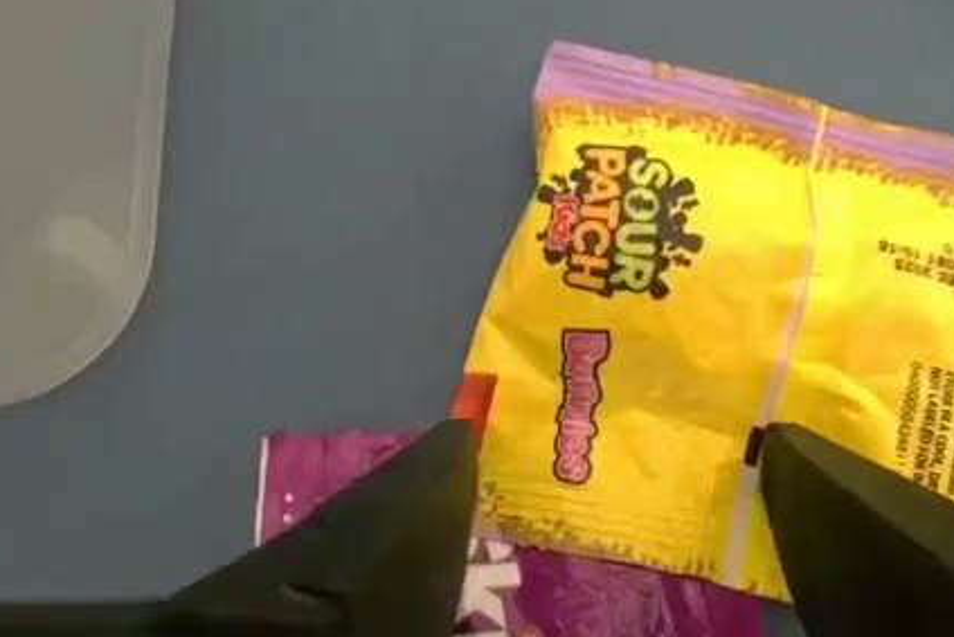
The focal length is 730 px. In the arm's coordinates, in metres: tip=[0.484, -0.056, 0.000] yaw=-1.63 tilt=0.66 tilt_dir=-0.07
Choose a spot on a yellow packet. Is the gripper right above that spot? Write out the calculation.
Yellow packet: at (754, 311)
Going straight down, the gripper lands at: (628, 450)
Gap right in the image: about 0.018 m
Gap up in the image: about 0.020 m
Image right, in the arm's axes = (cos(yaw), sin(yaw)) = (cos(-1.63), sin(-1.63)) = (-0.059, -0.998)
Image up, in the arm's axes = (-sin(yaw), cos(yaw)) = (0.998, -0.059)
Move = gap right * image right + gap up * image up = 0.018 * (-0.059, -0.998) + 0.020 * (0.998, -0.059) = (0.019, -0.019) m
New position = tip + move = (0.484, -0.056) + (0.019, -0.019) = (0.503, -0.075) m
Length of the move = sqrt(0.019^2 + (-0.019)^2) = 0.027 m
Lined up (within 0.02 m)? 0.027 >= 0.02, so no
